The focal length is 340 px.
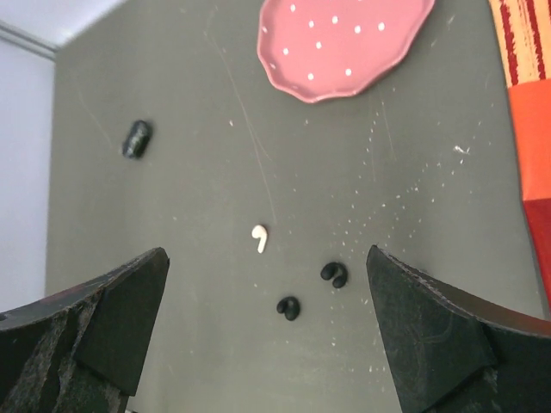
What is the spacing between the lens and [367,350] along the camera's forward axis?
1.061ft

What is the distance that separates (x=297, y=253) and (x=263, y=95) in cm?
20.0

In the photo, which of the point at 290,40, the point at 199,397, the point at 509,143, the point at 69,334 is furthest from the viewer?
the point at 199,397

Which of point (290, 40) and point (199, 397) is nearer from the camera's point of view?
point (290, 40)

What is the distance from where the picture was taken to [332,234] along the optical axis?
0.35 meters

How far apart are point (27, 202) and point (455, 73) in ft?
2.72

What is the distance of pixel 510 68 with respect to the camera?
0.27m

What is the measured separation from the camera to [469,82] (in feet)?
0.96

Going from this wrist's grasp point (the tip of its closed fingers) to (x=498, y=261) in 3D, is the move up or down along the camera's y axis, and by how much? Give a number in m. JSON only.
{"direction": "down", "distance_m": 0.022}

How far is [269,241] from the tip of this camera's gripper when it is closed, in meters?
0.25

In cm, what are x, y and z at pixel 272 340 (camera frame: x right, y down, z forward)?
(-0.3, 14.9, 38.2)

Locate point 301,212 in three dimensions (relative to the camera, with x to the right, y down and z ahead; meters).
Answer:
(0.029, 0.003, 0.376)

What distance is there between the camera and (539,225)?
252 millimetres

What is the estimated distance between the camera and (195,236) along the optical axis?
464 mm

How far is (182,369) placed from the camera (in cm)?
45.6

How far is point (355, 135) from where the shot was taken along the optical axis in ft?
1.14

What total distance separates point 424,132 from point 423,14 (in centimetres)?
10.6

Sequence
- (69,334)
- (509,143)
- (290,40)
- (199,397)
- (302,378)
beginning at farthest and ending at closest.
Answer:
(199,397) → (290,40) → (302,378) → (509,143) → (69,334)

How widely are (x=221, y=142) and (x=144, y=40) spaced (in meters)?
0.28

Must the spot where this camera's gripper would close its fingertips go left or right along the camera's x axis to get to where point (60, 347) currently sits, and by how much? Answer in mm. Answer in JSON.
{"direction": "left", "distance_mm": 43}

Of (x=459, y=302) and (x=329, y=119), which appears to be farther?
(x=329, y=119)

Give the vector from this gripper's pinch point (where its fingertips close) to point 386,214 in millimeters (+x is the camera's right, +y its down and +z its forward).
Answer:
(111, -15, 175)

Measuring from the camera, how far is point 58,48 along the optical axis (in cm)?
75.9

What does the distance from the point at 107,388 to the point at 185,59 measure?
506 millimetres

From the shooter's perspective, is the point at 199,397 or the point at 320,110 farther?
the point at 199,397

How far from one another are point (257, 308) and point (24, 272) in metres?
0.60

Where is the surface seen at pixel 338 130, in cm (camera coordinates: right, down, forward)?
(6.7, -8.4, 35.9)
